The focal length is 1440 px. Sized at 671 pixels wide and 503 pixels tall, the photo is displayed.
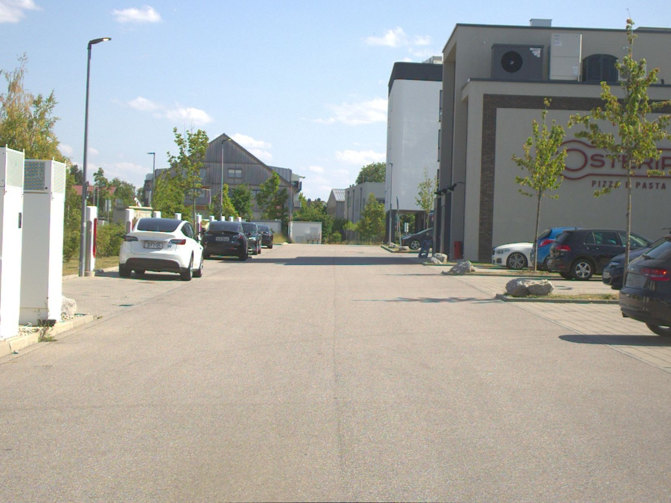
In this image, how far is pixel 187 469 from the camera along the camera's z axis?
8852 millimetres

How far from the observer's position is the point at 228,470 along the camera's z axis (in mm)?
8938

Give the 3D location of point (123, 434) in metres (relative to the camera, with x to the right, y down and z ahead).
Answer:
(-1.53, 1.31, 10.35)

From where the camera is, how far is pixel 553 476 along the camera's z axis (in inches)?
350

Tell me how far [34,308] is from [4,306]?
2794 millimetres

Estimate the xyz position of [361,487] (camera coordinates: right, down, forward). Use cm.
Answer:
(15, 137, 838)

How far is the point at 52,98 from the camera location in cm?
7712

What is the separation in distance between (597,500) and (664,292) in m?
10.1

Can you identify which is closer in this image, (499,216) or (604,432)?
(604,432)

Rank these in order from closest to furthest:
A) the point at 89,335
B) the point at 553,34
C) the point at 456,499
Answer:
the point at 456,499 → the point at 89,335 → the point at 553,34

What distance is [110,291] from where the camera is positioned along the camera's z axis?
30.8 metres

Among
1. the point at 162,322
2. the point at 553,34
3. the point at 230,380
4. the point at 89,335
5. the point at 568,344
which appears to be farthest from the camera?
the point at 553,34

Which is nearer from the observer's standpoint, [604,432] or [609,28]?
[604,432]

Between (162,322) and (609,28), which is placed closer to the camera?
(162,322)

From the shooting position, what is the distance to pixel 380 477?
8.69m

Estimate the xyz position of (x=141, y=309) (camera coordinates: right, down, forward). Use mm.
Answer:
(-3414, 1017, 25217)

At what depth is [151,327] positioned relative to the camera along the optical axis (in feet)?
68.2

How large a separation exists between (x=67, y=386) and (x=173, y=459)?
4341 mm

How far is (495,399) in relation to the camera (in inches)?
484

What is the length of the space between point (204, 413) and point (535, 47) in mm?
46468

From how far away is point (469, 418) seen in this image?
11.2m

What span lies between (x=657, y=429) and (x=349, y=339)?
8.09m

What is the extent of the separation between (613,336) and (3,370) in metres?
8.34
